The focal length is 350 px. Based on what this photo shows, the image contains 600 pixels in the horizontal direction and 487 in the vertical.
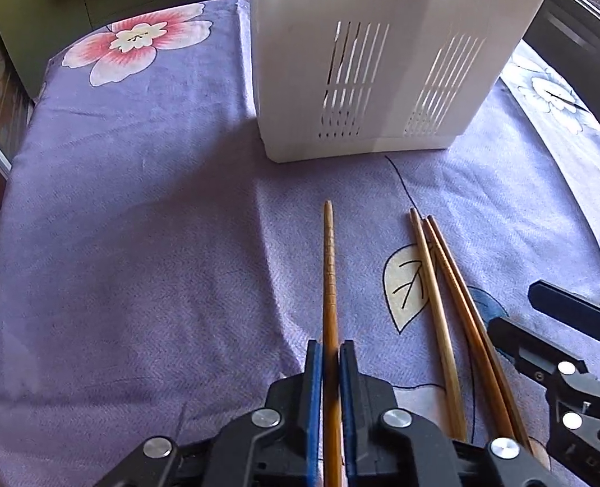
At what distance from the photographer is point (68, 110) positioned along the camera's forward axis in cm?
22.7

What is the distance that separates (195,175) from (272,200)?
0.050m

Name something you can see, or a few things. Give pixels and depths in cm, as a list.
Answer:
- holder [388,41]: 13.1 cm

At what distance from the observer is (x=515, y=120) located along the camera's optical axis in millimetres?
249

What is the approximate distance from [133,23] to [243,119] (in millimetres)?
239

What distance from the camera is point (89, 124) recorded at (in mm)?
218

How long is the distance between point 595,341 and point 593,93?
2.104 feet

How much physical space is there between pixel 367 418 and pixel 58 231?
200 mm

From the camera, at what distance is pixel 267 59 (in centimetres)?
13.5

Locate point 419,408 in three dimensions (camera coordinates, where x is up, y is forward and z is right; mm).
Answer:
(-77, 142, 55)

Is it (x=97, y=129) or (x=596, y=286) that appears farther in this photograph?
(x=97, y=129)

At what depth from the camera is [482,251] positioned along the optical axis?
0.184 metres

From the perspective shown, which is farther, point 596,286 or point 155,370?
point 596,286

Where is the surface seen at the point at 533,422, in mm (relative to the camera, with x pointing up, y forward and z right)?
(-96, 137, 126)

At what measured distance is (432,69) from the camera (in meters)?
0.149

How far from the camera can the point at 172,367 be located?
145 mm

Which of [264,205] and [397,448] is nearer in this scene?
[397,448]

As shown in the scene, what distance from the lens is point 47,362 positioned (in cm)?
13.9
